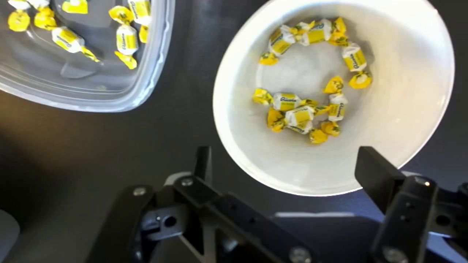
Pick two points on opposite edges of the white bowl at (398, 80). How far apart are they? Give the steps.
Actual size ~ 15.9 cm
Opposite edges: (213, 98), (449, 98)
Size in pixels = 449 - 213 = 236 px
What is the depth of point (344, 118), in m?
0.26
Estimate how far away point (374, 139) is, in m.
0.22
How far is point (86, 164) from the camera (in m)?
0.32
